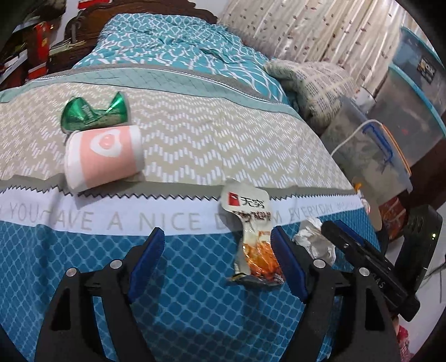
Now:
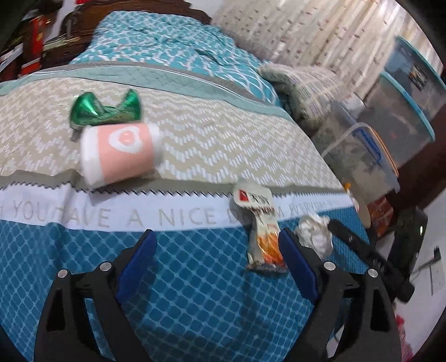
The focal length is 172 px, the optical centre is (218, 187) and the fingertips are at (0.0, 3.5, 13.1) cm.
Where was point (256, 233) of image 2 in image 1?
[243, 242]
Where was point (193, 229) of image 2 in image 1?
[173, 235]
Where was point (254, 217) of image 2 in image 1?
[243, 224]
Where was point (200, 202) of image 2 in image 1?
[184, 206]
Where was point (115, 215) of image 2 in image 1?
[98, 218]
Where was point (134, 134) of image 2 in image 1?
[114, 137]
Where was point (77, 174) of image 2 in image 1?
[66, 177]
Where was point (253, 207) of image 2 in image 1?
[244, 212]
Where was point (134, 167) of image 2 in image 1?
[113, 171]
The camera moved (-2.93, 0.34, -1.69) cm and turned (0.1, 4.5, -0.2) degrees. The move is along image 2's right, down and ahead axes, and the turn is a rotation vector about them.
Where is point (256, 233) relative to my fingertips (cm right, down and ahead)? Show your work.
Same point in image 1: (243, 242)
Lens distortion: small
Without the rotation = (243, 242) rotated by (-0.1, -4.5, 0.2) degrees = (229, 242)
Disparity in x = 229 - 256 = -27 px
Pixels from centre = 229 - 218 = 11 px
Depth = (focal length * move right - pixels from centre * move ahead) / disparity = (172 * (-2.93) - 11 * (-1.69)) / (-27) = (-503.96 - (-18.59)) / (-27) = -485.37 / (-27) = 18.0 cm
Right of the camera: about 4.1 cm
Down from the camera: about 5.1 cm
From the fingertips = (right, down, depth) - fingertips = (4.1, 5.1, 18.0) - (0.0, 3.5, 13.1) = (4.1, 1.6, 4.9) cm
Is that point where the fingertips would close? no
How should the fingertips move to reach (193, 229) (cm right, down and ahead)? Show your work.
Same point in image 1: (173, 235)
Lens distortion: small
Without the rotation = (173, 235) rotated by (-0.1, -4.5, 0.2) degrees = (158, 236)
Disparity in x = 158 - 193 = -35 px
Pixels from centre = 158 - 218 = -60 px
Depth = (focal length * move right - pixels from centre * move ahead) / disparity = (172 * (-2.93) - (-60) * (-1.69)) / (-35) = (-503.96 - 101.4) / (-35) = -605.36 / (-35) = 17.3 cm
Right of the camera: about -2.7 cm
Down from the camera: about 4.4 cm
From the fingertips = (right, down, depth) - fingertips = (-2.7, 4.4, 17.3) - (0.0, 3.5, 13.1) = (-2.7, 0.9, 4.2) cm
Is that point where the fingertips would close? no
